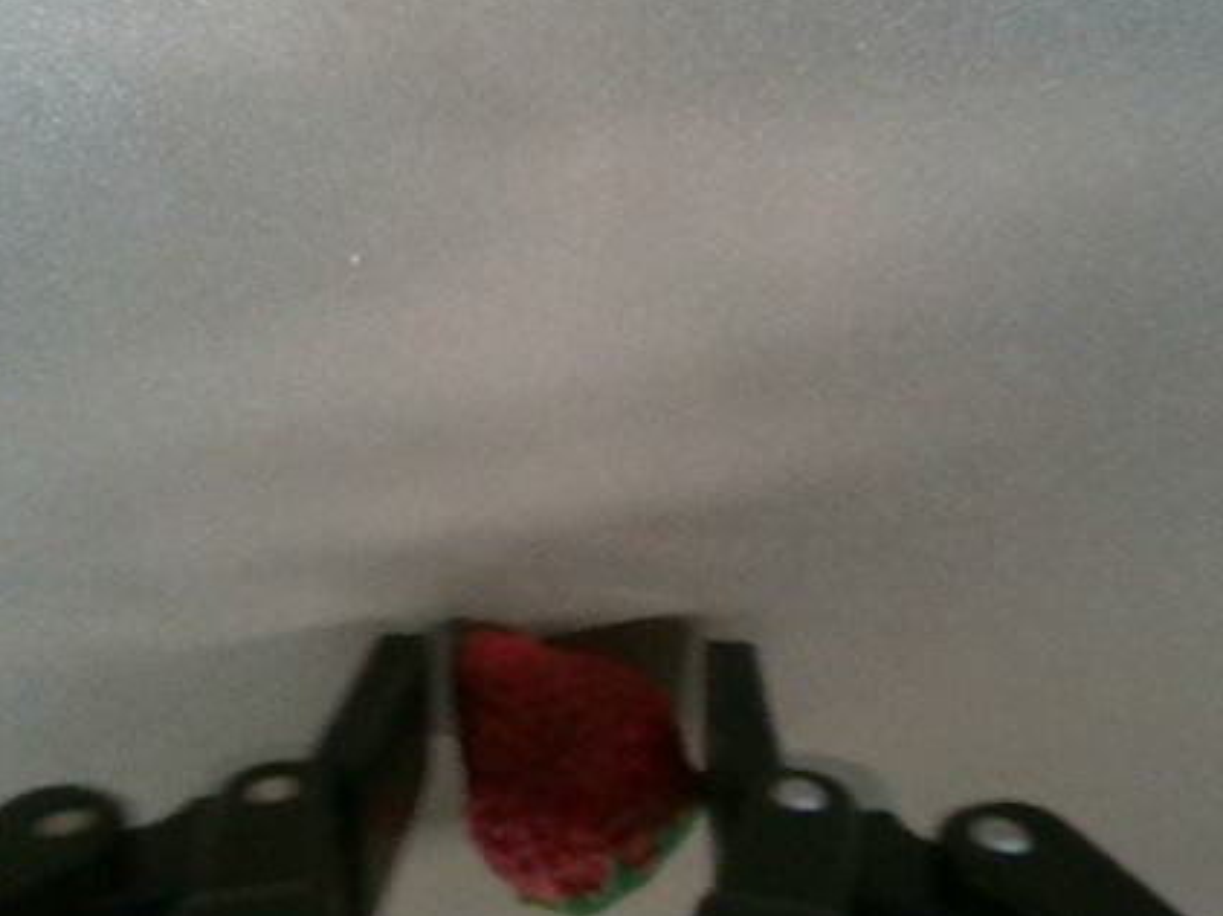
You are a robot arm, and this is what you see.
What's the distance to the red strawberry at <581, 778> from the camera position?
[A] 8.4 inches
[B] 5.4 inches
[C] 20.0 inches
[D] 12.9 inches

[B] 5.4 inches

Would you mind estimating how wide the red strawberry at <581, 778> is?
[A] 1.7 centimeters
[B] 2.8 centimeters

[B] 2.8 centimeters

